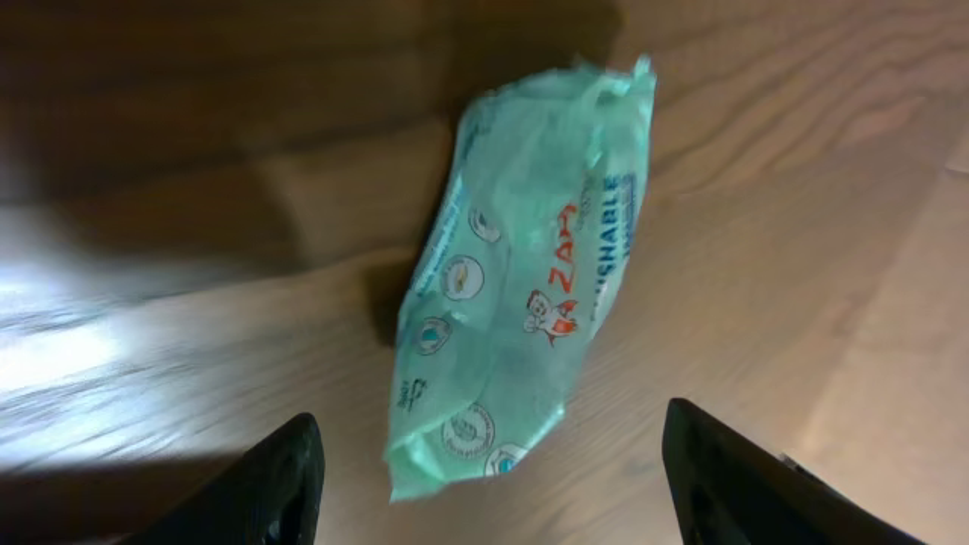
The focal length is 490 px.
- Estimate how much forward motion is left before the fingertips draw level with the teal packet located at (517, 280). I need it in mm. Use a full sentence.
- Ignoring sideways offset, the teal packet located at (517, 280) is ahead of the fingertips along the approach axis by 45 mm.
